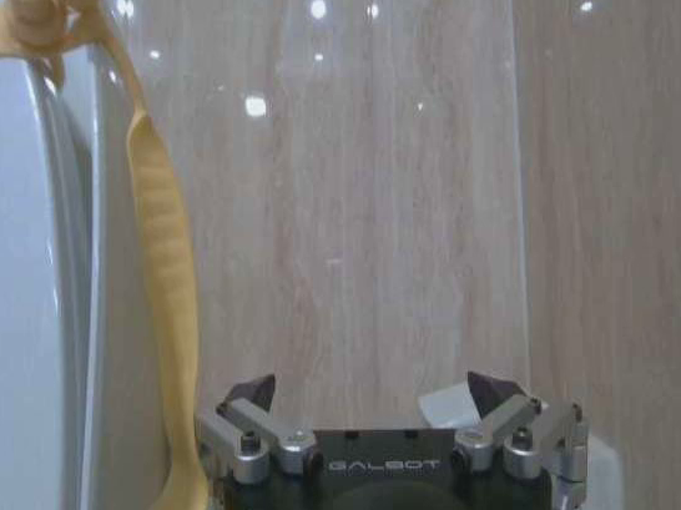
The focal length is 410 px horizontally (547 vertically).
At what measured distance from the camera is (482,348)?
1.643ft

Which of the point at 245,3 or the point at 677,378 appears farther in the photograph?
the point at 245,3

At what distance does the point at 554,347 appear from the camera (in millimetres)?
449

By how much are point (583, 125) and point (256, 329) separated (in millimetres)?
400

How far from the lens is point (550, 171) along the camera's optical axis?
45.8 cm

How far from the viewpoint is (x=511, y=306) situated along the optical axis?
50.8cm

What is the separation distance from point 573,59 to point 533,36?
10.1 cm

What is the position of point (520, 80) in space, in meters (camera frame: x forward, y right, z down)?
(0.533, 0.242, -0.175)

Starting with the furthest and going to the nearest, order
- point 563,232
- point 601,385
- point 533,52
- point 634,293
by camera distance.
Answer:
point 533,52, point 563,232, point 601,385, point 634,293

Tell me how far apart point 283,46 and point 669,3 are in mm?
420

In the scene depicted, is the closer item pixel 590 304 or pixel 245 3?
pixel 590 304

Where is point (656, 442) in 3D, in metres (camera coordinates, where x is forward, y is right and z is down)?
(0.298, 0.245, 0.109)

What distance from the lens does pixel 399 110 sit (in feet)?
1.765

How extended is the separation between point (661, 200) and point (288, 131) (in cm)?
40.3

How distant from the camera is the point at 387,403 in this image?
1.615 feet

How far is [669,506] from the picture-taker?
0.285 m

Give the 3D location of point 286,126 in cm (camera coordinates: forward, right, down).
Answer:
(53.6, -7.1, -12.6)

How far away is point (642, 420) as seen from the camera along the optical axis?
1.027 feet

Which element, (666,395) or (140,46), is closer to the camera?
(666,395)

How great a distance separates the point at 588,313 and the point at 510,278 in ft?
0.421

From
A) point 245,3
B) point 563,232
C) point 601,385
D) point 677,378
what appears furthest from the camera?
point 245,3

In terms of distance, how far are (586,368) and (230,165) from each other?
446 millimetres

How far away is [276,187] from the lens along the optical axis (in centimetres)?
52.4
